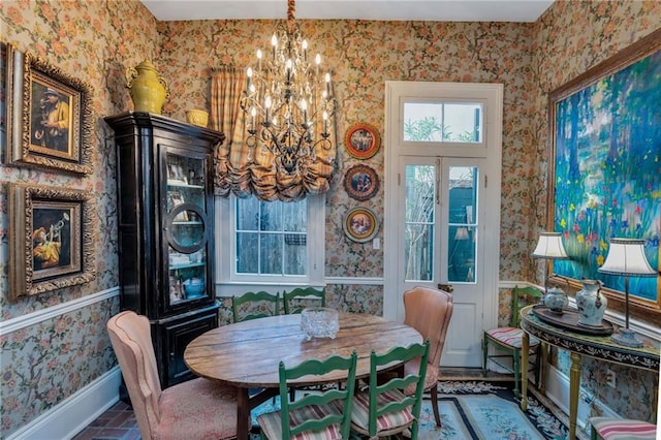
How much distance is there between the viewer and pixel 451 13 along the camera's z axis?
2.97m

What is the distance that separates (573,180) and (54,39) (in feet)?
12.4

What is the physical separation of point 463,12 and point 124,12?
297 cm

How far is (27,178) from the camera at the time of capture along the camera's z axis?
74.1 inches

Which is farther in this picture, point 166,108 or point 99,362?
point 166,108

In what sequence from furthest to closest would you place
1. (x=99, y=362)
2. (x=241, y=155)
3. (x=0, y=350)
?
1. (x=241, y=155)
2. (x=99, y=362)
3. (x=0, y=350)

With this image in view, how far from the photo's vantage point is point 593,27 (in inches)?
92.8

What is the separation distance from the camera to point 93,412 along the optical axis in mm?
2359

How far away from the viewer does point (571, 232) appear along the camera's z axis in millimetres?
2492

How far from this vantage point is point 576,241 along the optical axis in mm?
2434

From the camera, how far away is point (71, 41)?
87.1 inches

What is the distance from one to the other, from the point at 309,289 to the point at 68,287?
1718 mm

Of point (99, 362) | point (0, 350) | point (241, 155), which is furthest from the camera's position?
point (241, 155)

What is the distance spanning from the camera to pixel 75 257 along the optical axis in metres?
2.20

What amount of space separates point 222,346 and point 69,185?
1537 mm

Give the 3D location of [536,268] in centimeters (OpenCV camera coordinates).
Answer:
(194, 45, 302)

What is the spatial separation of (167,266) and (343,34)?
265 cm

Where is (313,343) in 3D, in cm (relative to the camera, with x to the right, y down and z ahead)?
(-10, 73, 191)

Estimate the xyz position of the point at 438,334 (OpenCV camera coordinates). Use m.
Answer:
(0.73, 0.78, 2.18)

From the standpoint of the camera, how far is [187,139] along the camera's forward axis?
8.82 ft

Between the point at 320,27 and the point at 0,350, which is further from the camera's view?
the point at 320,27

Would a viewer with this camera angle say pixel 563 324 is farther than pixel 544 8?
No

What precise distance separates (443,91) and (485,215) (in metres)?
1.27
